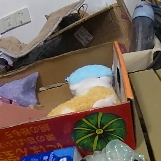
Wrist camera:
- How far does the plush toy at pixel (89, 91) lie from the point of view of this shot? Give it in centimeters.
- Approximately 22.8 cm
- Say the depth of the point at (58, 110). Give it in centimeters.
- Approximately 22.0 cm
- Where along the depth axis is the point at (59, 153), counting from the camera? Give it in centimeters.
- Approximately 18.8 cm
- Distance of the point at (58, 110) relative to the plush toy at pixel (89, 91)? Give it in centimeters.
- Approximately 4.4 cm
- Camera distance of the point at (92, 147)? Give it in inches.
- Approximately 7.6 in
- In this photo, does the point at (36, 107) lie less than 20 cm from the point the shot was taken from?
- No
